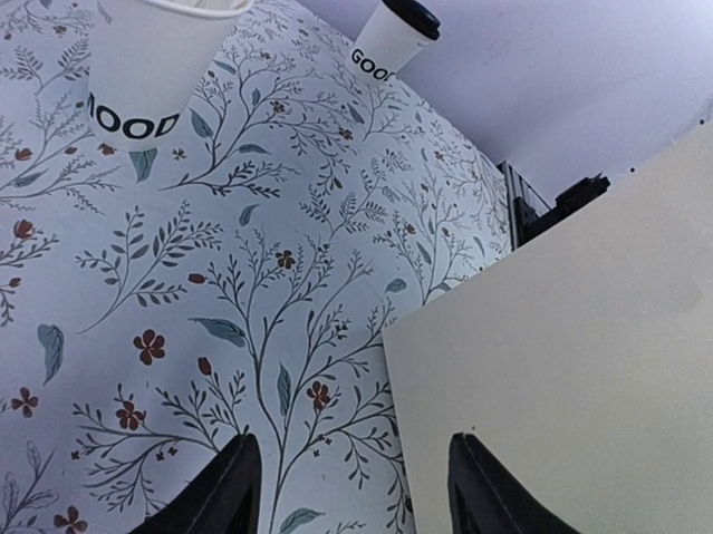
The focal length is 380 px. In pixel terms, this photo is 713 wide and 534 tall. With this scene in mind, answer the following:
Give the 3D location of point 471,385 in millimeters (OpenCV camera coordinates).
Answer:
(60, 61, 185)

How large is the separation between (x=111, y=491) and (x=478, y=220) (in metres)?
0.441

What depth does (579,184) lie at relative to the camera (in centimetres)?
43.3

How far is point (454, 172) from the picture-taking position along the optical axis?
47.8cm

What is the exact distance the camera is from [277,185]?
270 mm

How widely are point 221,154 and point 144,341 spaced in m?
0.147

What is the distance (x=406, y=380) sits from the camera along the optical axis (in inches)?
8.94

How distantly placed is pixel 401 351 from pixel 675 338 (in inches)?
6.40

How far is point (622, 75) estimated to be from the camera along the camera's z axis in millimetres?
486

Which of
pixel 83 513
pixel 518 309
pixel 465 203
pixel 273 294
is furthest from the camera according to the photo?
pixel 465 203

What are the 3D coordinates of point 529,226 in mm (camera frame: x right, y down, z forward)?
(250, -57, 510)

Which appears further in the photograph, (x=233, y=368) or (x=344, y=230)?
(x=344, y=230)

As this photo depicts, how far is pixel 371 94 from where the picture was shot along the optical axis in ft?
1.488

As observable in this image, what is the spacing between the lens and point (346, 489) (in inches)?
7.28

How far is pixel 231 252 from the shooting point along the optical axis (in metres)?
0.219

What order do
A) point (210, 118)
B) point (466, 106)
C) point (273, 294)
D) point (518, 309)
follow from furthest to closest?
point (466, 106)
point (210, 118)
point (273, 294)
point (518, 309)

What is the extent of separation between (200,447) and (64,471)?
0.215 ft

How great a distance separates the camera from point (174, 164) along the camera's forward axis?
0.223 m

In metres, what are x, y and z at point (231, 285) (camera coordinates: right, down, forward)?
(-0.071, 0.011, 0.208)

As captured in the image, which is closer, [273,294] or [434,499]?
[434,499]

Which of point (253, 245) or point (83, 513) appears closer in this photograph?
point (83, 513)

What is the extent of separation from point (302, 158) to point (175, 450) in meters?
0.237

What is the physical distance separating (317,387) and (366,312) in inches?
2.77
